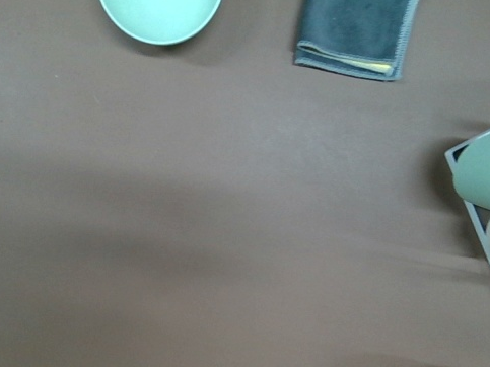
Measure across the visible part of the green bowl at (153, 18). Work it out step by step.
Physical size ≈ 10.6 cm
Edge pixels: (111, 19), (210, 19)
Apparent size = 210 - 111 = 99 px
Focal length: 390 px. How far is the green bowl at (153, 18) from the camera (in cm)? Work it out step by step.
Distance from the camera = focal length · physical size / apparent size = 390 · 10.6 / 99 = 41.8 cm
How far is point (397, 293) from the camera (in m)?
0.51
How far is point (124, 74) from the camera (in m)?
0.47
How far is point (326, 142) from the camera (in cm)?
47.5
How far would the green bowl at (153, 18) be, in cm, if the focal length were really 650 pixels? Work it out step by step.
Distance from the camera = focal length · physical size / apparent size = 650 · 10.6 / 99 = 69.6 cm
